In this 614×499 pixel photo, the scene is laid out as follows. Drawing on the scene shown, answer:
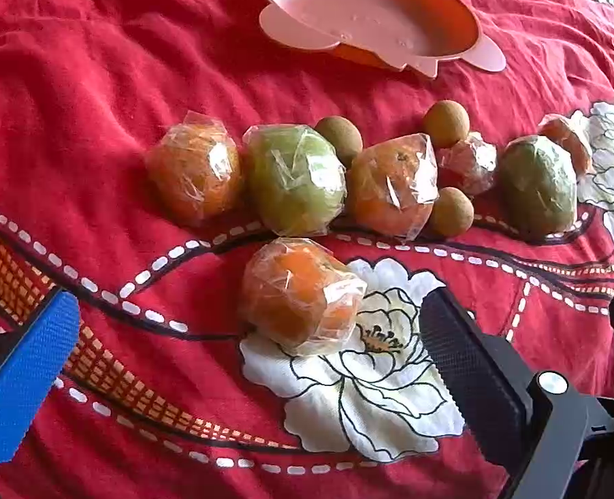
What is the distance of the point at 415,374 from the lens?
0.158 meters

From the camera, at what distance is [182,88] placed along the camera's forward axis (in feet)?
0.622

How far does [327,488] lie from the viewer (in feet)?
0.461

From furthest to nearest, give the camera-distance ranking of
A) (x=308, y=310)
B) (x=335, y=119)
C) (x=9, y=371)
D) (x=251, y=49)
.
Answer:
1. (x=251, y=49)
2. (x=335, y=119)
3. (x=308, y=310)
4. (x=9, y=371)

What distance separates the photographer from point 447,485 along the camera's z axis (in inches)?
5.70

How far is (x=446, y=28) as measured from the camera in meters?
0.261

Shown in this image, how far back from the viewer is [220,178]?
15.2cm

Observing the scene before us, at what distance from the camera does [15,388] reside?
0.071 meters

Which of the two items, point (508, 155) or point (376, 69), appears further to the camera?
point (376, 69)

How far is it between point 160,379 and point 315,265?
66mm

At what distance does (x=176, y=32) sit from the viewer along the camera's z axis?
0.207m

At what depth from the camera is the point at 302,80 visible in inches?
8.24

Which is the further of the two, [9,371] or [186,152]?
[186,152]

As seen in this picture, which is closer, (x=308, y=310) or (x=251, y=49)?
(x=308, y=310)

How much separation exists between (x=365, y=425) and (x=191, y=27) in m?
0.222

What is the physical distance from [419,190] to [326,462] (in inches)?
4.43

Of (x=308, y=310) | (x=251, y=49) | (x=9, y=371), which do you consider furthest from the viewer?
(x=251, y=49)

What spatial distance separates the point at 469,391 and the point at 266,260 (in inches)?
3.13

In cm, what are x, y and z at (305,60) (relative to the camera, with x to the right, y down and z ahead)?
(0.1, -10.3, 21.4)

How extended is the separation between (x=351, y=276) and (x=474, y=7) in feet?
0.957

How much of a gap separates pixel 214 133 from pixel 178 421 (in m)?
0.108

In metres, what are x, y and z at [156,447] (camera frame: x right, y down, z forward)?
(-0.049, 0.072, 0.129)

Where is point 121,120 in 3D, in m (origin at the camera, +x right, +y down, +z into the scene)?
(-0.085, -0.058, 0.172)
